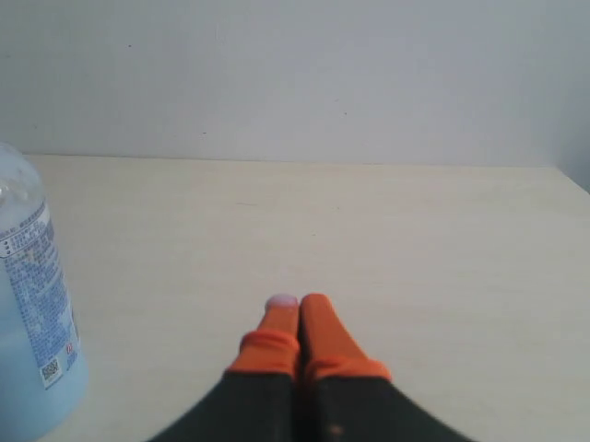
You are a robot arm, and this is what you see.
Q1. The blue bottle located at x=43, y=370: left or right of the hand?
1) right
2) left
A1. 2

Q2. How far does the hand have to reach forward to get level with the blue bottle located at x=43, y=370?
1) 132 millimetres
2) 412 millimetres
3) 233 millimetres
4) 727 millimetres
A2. 1

